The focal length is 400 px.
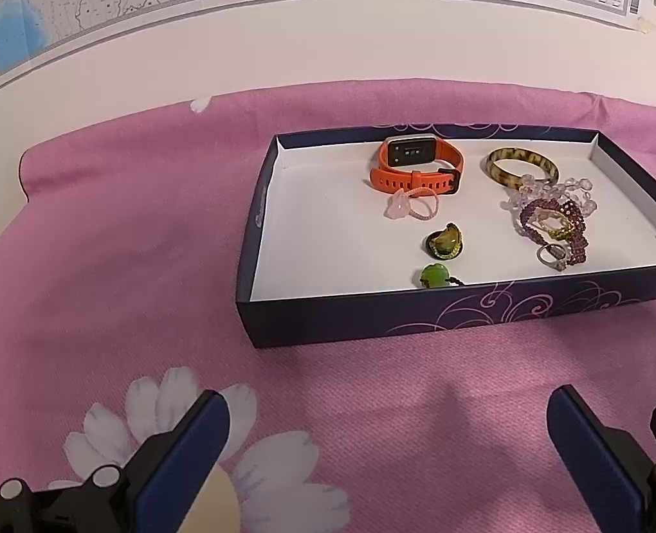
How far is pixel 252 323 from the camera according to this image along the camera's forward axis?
176 millimetres

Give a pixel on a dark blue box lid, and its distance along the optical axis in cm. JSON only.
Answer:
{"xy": [449, 308], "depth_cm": 17.4}

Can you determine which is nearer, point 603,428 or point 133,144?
point 603,428

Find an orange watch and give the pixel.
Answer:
(417, 167)

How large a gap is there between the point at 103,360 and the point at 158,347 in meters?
0.036

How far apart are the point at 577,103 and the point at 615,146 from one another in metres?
0.108

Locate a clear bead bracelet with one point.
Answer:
(555, 193)

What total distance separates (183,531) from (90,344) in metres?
0.126

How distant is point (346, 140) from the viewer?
1.020ft

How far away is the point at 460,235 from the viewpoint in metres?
0.220

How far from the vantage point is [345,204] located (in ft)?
0.892

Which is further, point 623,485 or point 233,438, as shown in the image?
point 233,438

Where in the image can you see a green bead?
(436, 276)

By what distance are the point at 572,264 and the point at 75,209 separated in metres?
0.423

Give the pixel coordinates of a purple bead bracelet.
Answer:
[555,225]

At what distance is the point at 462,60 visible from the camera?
35.1 cm

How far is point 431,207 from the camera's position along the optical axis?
26.1cm

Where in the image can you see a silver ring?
(553, 257)

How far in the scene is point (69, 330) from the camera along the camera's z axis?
0.687ft

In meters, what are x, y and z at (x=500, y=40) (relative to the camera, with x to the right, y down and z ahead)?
(0.169, -0.237, 0.333)

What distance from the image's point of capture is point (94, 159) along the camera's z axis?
388mm

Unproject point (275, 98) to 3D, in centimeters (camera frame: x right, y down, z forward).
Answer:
(-5.6, -16.8, 37.0)

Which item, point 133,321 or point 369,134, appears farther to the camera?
point 369,134
